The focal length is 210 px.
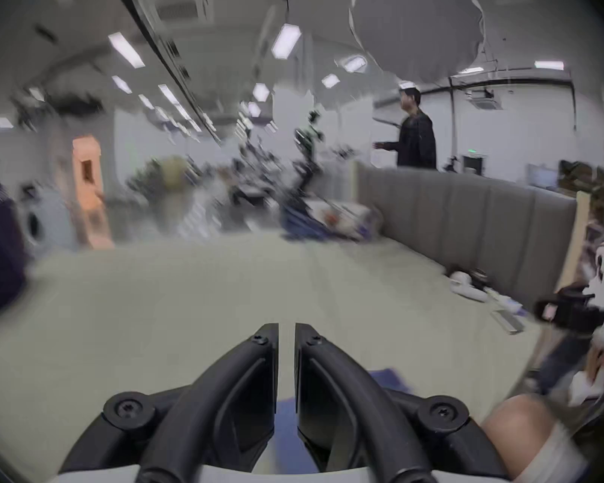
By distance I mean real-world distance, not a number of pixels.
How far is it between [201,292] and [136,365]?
1.064 ft

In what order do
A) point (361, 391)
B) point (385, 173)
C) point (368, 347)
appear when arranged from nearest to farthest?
point (361, 391) < point (368, 347) < point (385, 173)

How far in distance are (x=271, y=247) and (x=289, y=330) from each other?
2.022ft

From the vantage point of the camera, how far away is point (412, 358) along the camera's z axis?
1.179 ft

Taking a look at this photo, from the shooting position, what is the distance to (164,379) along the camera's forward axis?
291 millimetres

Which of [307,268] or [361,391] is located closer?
[361,391]

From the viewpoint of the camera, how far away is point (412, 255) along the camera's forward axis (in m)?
0.865

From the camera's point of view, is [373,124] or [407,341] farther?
[373,124]

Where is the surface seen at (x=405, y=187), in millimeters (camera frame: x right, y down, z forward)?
(477, -240, 885)

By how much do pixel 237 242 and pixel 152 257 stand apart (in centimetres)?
45.0

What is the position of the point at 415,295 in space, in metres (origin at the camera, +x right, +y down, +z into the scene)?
(0.347, 0.164, 0.582)

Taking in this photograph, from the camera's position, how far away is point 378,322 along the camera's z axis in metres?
0.484

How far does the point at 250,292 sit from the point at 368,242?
653 mm

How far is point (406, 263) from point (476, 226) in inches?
12.41

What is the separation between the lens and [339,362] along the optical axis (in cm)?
7.4

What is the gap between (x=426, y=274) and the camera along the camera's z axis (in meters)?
0.692

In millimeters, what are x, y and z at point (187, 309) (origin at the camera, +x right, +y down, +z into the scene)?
(-315, 192, 519)

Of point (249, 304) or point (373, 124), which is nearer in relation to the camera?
point (249, 304)

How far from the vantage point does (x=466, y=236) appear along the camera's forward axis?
0.625m

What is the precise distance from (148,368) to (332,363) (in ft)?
1.457

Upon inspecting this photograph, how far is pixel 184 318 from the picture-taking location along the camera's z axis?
0.477 m

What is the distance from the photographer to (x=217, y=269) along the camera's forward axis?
78.5 cm

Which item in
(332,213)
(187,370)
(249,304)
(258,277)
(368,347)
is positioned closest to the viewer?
(187,370)
